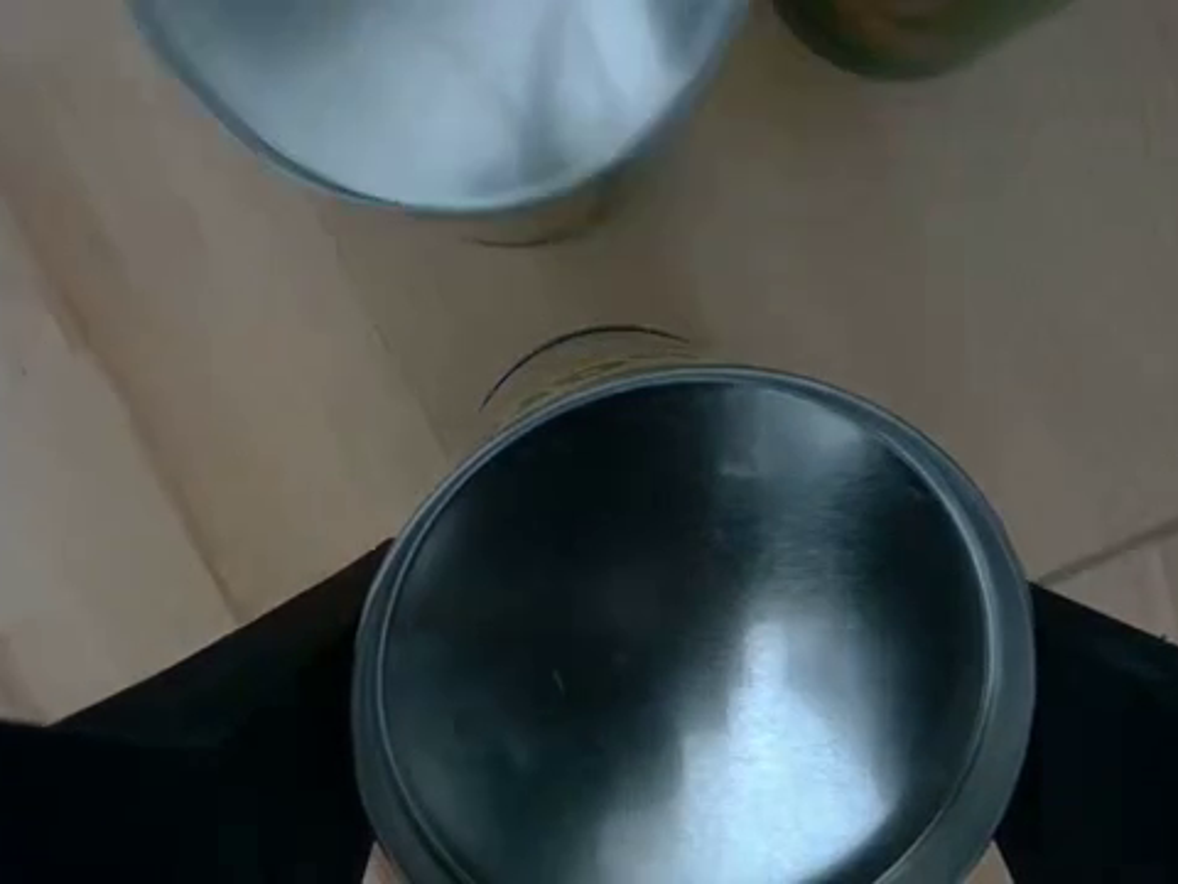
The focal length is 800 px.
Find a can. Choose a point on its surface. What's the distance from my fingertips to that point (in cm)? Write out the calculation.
Where the fingertips would meet: pixel (690, 588), depth ≈ 11.0 cm
Can: pixel (695, 683), depth ≈ 8.2 cm
Forward = object depth − fingertip depth = 8.2 − 11.0 = -2.8 cm
Right of the fingertips ≈ -0.2 cm
Down from the fingertips ≈ 0.5 cm
Straight-line distance = √(forward² + right² + down²) = √((-2.8)² + (-0.2)² + 0.5²) = 2.9 cm
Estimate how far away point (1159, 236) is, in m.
0.19
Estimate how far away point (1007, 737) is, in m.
0.08
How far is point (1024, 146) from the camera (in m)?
0.18
